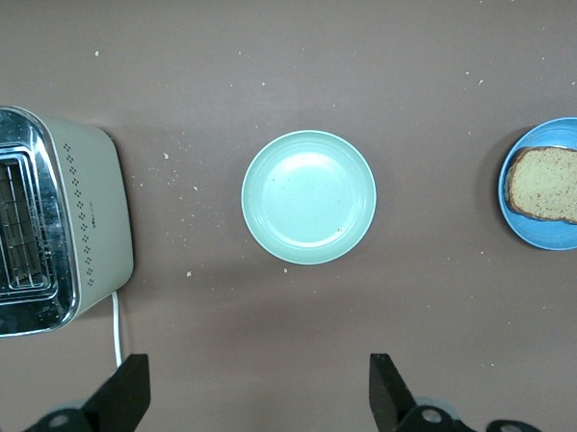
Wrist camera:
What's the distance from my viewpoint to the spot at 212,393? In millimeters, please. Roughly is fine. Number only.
605
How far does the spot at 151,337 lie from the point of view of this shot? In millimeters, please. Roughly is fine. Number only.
592
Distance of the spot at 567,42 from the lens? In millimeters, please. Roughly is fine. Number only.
557
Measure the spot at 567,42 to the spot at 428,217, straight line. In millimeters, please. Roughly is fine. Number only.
327
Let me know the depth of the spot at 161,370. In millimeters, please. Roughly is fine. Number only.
599
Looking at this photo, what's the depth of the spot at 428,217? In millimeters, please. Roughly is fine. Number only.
581
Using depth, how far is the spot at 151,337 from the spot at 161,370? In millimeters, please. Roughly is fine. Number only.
59
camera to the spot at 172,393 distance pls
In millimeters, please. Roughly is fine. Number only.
604
